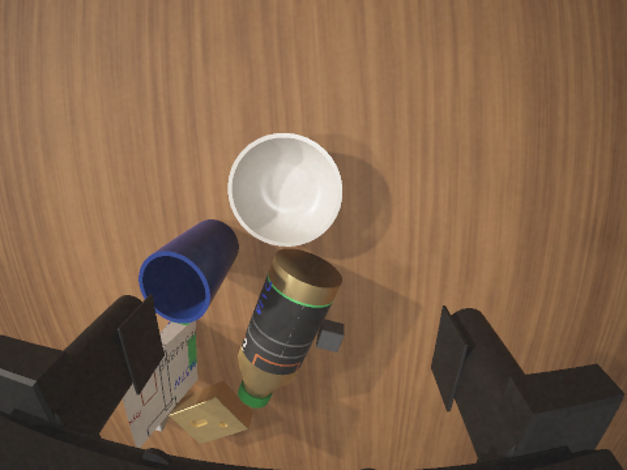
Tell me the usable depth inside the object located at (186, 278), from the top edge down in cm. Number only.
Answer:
7.9
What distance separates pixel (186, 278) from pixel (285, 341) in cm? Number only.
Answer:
9.0
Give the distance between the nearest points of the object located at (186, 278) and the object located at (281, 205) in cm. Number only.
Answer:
1.7
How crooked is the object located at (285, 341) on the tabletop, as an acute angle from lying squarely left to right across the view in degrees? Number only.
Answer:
68
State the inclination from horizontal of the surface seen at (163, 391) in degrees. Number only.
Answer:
79
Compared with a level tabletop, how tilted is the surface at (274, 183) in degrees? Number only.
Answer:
0
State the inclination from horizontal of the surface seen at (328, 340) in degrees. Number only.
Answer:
1
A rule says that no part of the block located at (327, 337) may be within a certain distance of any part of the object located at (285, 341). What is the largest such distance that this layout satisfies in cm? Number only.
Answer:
0.5
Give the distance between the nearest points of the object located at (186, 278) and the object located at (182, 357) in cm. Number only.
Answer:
5.6
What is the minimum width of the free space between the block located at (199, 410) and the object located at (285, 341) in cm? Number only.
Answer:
2.9
